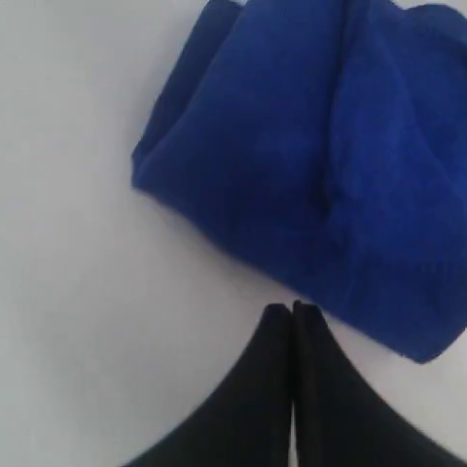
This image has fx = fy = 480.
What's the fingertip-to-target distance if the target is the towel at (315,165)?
13.0cm
